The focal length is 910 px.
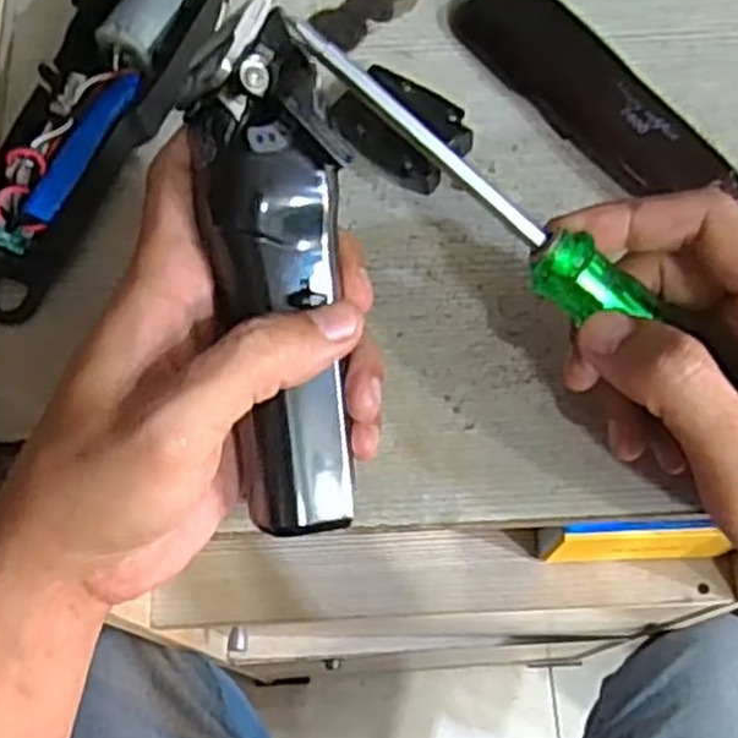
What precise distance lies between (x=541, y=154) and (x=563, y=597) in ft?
1.004

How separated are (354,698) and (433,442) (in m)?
0.903

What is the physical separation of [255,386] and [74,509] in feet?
0.203

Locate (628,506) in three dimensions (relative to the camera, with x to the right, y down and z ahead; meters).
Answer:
(0.092, 0.049, 0.319)

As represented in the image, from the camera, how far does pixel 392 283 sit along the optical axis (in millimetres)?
354

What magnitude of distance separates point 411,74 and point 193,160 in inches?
5.20

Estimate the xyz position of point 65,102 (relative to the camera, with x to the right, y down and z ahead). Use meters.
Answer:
(-0.117, -0.103, 0.357)

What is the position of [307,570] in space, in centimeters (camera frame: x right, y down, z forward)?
(-4.0, 13.1, 58.4)

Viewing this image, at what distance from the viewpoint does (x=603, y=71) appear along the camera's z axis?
366 mm

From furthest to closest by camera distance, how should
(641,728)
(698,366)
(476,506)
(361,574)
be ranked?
1. (641,728)
2. (361,574)
3. (476,506)
4. (698,366)

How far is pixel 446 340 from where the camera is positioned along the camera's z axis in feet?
1.132

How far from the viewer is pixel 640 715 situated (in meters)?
0.673

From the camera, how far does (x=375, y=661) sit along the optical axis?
1.153 m

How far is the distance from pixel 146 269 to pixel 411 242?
0.118 meters

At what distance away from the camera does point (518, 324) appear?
34.6 cm

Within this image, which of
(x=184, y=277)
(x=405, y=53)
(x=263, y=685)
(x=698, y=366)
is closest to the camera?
(x=698, y=366)

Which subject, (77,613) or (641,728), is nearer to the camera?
(77,613)

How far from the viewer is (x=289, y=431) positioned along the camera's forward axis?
29.3 cm

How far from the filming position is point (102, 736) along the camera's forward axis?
598mm

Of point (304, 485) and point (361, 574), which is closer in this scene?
point (304, 485)

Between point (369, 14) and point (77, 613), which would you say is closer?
point (77, 613)

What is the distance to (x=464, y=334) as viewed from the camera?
34.6 centimetres

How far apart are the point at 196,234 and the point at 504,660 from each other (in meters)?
1.000
